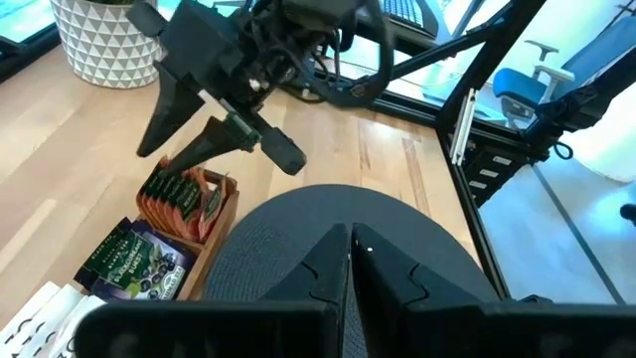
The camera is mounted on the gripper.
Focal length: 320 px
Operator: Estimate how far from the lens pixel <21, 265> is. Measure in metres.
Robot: 0.301 m
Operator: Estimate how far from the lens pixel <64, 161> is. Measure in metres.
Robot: 0.388 m
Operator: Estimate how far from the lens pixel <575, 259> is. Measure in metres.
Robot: 1.866 m
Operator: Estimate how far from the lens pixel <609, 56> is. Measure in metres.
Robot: 2.091 m
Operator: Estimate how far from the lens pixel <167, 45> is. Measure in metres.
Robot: 0.239 m
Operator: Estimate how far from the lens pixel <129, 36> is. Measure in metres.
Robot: 0.451 m
